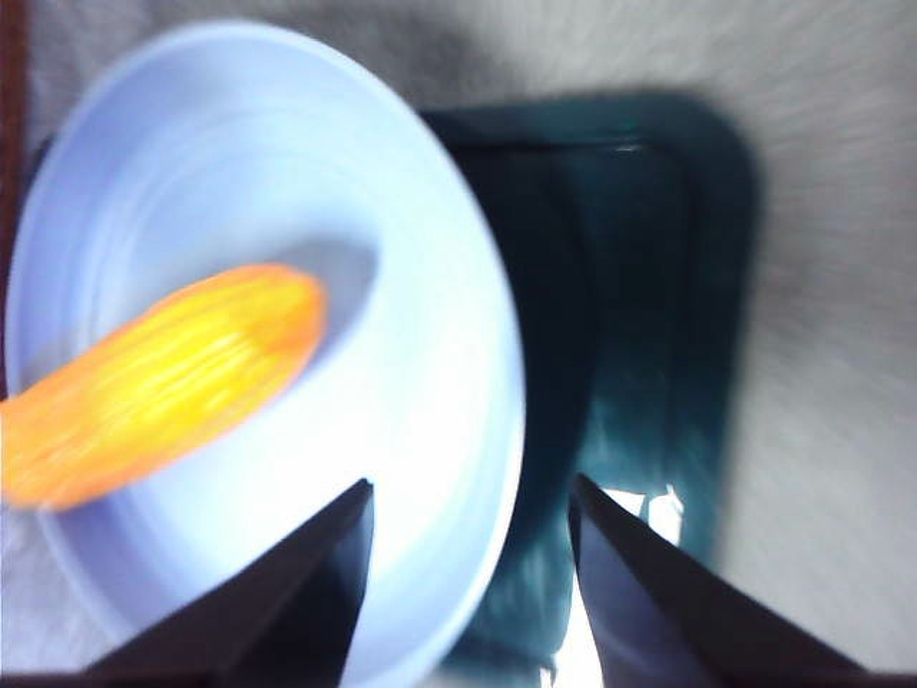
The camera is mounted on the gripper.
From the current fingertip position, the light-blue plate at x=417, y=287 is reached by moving 1.6 cm to the left, 2.0 cm up and 7.3 cm forward.
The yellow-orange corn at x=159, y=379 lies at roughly 17.8 cm from the camera.
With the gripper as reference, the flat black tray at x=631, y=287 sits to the right.
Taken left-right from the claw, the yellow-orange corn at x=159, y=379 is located 8.6 cm to the left.
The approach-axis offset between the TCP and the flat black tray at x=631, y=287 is 5.3 cm.
